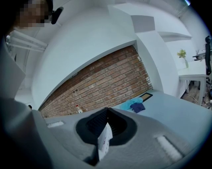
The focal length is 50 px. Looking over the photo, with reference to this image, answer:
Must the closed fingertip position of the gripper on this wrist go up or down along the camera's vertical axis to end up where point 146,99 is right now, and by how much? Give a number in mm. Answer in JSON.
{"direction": "down", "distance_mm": 119}

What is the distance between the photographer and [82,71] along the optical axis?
68.9cm

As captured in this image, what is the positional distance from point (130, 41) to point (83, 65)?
63.1 cm

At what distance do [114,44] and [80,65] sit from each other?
476 mm

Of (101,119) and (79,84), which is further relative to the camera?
(79,84)

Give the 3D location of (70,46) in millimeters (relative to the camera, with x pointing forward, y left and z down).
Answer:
(548, 542, -550)

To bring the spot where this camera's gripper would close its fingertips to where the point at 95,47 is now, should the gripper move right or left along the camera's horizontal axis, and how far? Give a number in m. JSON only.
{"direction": "left", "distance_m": 0.127}

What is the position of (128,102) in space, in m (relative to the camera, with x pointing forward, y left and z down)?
(0.506, -0.230, 0.210)

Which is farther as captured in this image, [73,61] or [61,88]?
[61,88]

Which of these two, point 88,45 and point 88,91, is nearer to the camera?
point 88,45

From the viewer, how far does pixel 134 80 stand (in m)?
0.608

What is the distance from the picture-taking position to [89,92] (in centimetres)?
69.9

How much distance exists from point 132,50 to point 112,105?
81.7 centimetres

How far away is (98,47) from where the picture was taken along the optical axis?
500mm

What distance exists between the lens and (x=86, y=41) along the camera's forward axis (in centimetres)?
51.2

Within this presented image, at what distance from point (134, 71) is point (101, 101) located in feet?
1.983

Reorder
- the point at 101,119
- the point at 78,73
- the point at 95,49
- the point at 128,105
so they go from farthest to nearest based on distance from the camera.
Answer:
1. the point at 78,73
2. the point at 95,49
3. the point at 128,105
4. the point at 101,119

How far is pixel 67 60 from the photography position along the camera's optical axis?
567 mm

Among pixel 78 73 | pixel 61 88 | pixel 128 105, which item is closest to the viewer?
pixel 128 105

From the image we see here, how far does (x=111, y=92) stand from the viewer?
0.658m

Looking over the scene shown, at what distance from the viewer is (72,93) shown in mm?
742

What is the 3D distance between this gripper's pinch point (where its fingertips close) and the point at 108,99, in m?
0.592

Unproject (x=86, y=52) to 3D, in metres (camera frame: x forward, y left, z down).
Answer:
(0.523, 0.249, -0.363)

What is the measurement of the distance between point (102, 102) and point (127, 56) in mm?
732

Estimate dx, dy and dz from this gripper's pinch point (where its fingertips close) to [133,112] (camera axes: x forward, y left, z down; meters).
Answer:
(0.267, -0.238, 0.209)

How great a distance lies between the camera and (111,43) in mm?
480

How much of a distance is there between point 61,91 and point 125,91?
1136mm
